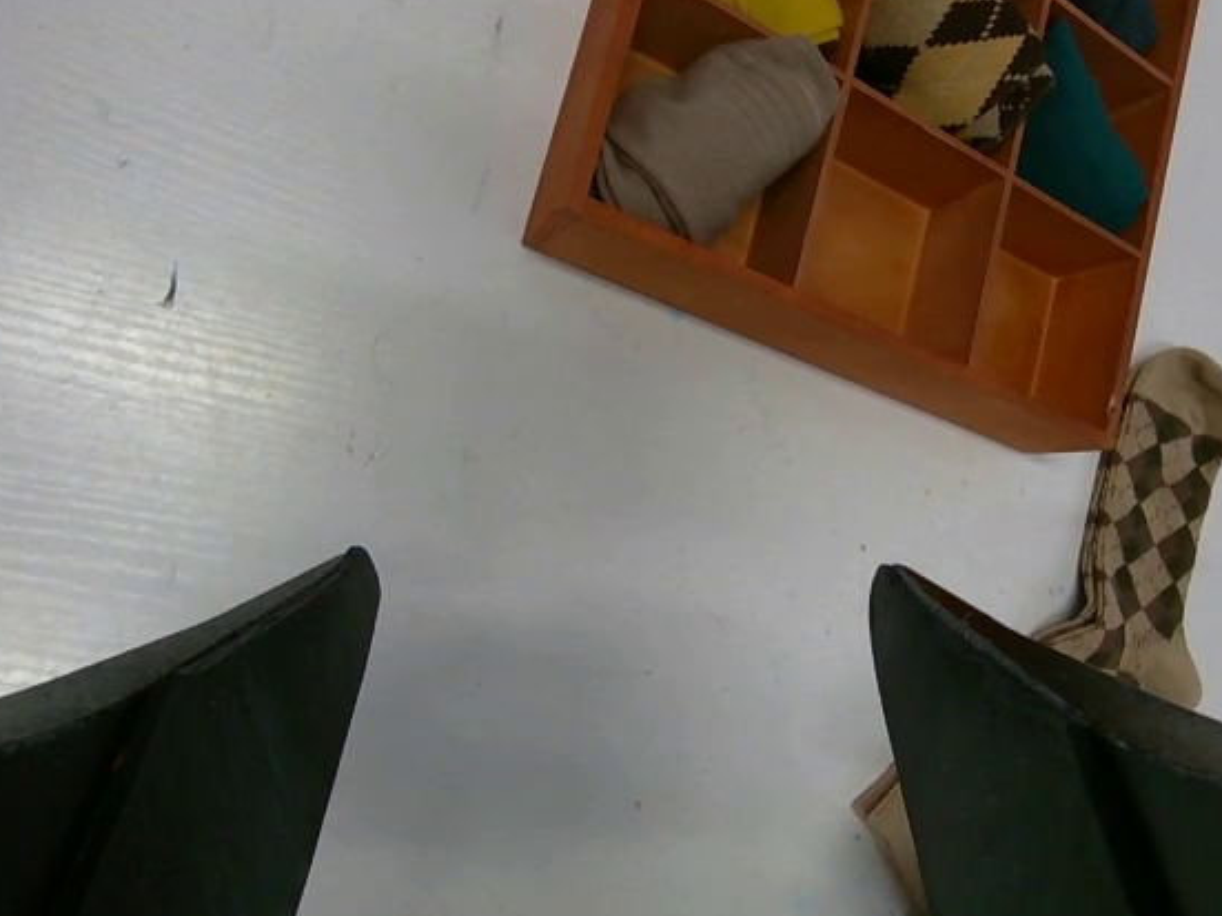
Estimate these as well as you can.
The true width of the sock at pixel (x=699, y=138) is 5.1 cm.
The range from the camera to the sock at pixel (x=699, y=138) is 29.0 cm.
